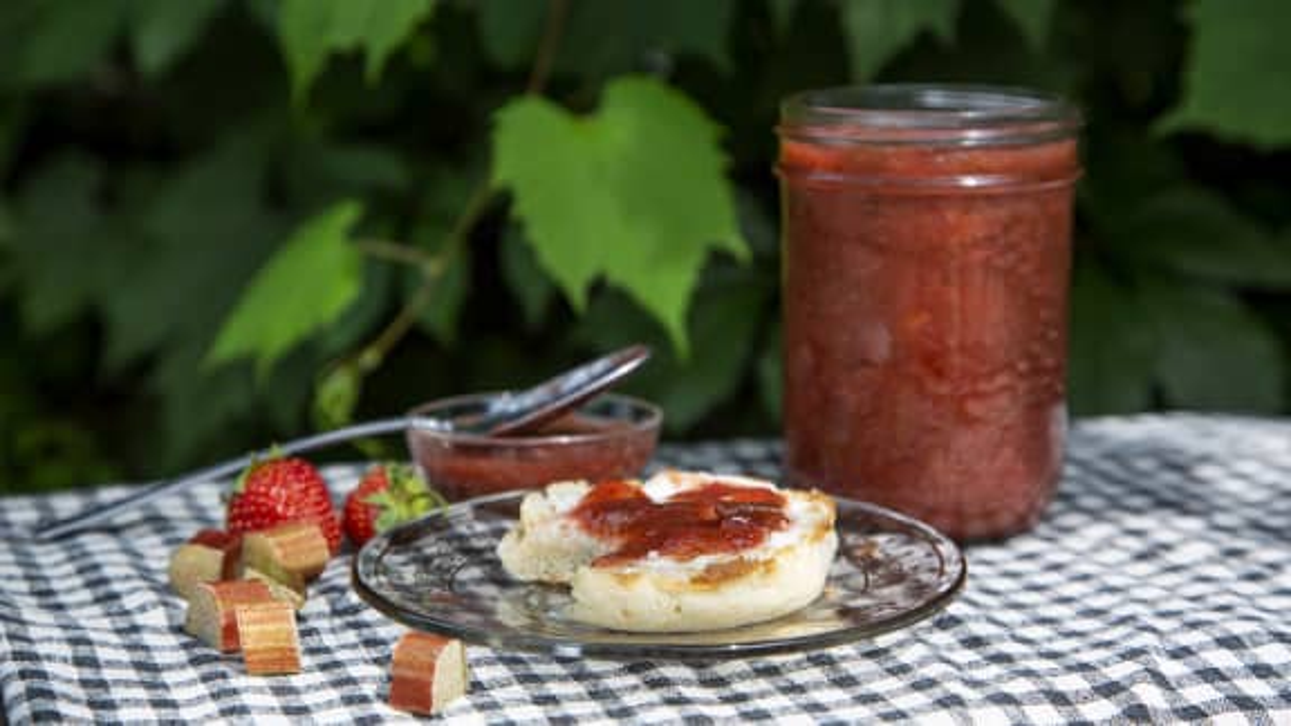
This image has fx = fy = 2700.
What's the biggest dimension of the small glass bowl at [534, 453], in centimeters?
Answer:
Probably 7.4 cm.
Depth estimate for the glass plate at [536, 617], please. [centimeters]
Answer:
It's roughly 70.7 cm from the lens.
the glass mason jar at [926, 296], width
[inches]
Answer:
It measures about 3.3 in.
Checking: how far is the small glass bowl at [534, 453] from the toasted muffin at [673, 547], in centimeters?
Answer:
Roughly 12.0 cm.
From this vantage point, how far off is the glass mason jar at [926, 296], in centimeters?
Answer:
79.7 cm from the camera.
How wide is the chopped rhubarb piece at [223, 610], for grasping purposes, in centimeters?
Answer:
Close to 1.9 cm.
